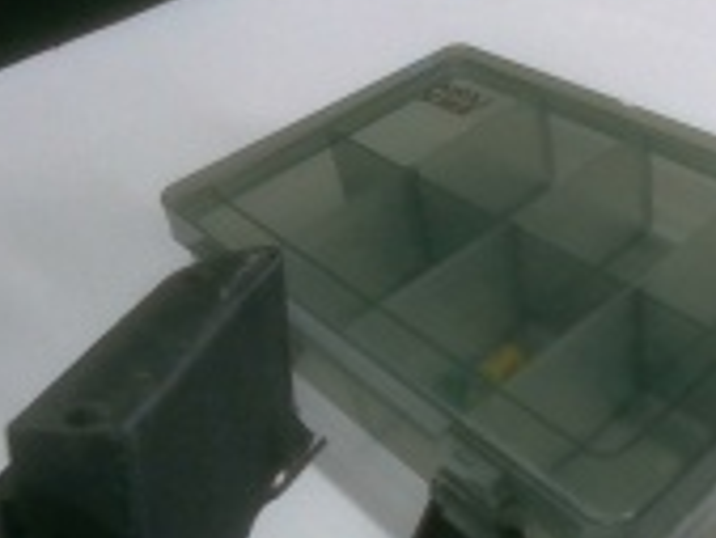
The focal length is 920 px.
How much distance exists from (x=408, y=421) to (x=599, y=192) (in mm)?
107

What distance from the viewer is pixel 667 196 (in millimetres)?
302

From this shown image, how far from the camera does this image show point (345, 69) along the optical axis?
462 millimetres

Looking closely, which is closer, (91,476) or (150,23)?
(91,476)

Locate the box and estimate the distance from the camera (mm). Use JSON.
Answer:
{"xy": [548, 281], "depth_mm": 268}

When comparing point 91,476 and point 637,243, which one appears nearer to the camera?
point 91,476

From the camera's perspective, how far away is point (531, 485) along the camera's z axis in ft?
0.628

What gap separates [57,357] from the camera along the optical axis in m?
0.337

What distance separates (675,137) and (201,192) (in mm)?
157

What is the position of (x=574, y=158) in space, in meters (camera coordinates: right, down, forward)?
(0.080, -0.041, 0.333)

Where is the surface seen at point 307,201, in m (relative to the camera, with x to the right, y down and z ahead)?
(-0.017, -0.025, 0.342)

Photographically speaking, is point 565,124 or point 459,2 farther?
point 459,2

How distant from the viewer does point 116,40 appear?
21.28 inches

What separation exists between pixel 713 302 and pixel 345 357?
112mm

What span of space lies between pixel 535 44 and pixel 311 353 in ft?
0.801

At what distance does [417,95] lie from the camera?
1.162 ft

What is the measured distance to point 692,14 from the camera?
44.1 centimetres

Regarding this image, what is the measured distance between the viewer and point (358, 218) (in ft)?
0.983
